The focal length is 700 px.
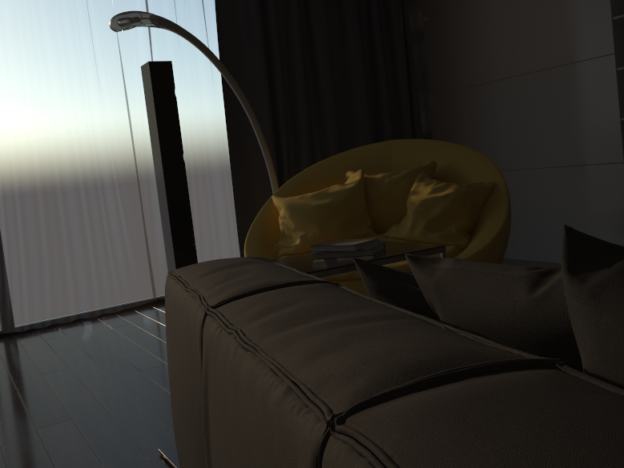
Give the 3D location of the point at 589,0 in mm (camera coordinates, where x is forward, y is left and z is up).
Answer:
(4399, -1805, 1521)

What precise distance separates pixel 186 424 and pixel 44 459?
1239 mm

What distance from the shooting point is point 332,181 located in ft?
14.4

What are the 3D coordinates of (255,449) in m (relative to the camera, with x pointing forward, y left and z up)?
(0.90, 0.07, -0.27)

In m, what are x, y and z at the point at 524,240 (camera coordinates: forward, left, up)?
(5.28, -1.62, -0.05)

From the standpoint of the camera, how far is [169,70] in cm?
223

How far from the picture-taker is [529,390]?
0.61 metres

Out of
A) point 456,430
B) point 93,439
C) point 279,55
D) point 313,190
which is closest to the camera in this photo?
point 456,430

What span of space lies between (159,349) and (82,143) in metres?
1.88

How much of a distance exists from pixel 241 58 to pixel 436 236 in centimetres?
249

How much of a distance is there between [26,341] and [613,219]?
152 inches

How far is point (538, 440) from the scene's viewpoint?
0.51 metres

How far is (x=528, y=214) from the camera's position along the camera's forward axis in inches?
204

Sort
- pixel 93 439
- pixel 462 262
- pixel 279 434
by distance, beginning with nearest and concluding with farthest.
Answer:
pixel 279 434 < pixel 462 262 < pixel 93 439

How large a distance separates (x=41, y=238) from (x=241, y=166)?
1.45 meters

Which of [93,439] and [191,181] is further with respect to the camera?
[191,181]

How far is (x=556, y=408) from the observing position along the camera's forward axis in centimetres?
55

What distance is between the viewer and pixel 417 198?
149 inches

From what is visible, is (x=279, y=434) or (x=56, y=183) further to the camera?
(x=56, y=183)

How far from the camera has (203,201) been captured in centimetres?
555

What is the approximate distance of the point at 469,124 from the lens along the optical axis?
18.8ft

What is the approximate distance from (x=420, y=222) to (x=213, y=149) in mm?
2409

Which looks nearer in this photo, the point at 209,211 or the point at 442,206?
the point at 442,206
